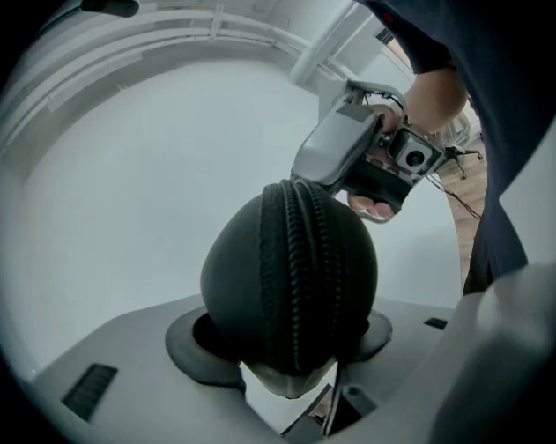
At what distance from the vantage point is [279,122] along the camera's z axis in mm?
850

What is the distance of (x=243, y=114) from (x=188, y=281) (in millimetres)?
1031

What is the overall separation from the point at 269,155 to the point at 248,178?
0.23 metres

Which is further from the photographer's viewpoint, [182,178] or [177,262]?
[182,178]

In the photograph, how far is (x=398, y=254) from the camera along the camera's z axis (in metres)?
0.52

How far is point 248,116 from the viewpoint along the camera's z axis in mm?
774

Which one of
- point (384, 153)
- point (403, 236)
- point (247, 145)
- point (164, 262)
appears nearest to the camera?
point (384, 153)

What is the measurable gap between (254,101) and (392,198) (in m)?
1.23

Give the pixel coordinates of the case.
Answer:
(288,279)

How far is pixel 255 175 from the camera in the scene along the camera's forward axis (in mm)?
667

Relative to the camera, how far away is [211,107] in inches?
26.62

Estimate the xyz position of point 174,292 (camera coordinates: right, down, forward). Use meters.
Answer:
(-0.391, 0.268, 0.395)

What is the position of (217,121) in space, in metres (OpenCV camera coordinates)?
(-0.377, -0.623, 0.664)

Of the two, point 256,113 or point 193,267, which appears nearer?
point 193,267

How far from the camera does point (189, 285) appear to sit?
0.42 meters

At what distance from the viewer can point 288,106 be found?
2.845 feet

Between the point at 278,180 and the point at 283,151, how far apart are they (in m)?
0.24

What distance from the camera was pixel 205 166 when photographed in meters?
0.57
